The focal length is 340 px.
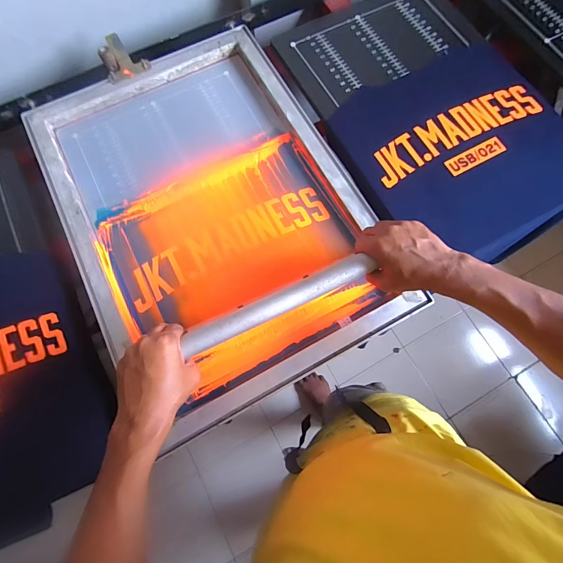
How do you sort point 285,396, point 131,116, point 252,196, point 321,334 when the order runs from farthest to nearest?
1. point 285,396
2. point 131,116
3. point 252,196
4. point 321,334

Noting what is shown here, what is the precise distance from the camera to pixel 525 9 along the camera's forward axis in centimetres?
69.8

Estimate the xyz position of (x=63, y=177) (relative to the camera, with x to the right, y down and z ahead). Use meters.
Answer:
(-0.380, -0.182, 0.604)

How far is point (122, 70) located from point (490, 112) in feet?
2.333

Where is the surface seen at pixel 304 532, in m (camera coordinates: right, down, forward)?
(0.022, 0.239, 0.331)

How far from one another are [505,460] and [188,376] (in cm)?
146.8

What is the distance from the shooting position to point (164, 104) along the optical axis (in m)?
0.671

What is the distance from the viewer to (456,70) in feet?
2.173

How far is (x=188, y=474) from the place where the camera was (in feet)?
4.066

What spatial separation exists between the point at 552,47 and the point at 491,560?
891 millimetres

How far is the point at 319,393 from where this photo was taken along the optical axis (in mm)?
1251

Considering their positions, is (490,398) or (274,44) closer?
(274,44)

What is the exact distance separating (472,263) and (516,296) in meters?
0.055

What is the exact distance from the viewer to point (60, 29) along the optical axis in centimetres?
71.6

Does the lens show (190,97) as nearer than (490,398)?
Yes

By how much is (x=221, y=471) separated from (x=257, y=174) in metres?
1.093

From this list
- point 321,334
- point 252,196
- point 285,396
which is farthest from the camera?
point 285,396

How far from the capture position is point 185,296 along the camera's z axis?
56.4cm

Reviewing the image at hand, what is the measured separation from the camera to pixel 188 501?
4.013 feet

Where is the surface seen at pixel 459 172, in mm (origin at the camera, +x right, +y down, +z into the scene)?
(319, -197, 600)

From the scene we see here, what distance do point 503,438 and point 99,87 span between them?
1705 millimetres

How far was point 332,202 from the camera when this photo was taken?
1.950ft

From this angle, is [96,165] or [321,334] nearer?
[321,334]
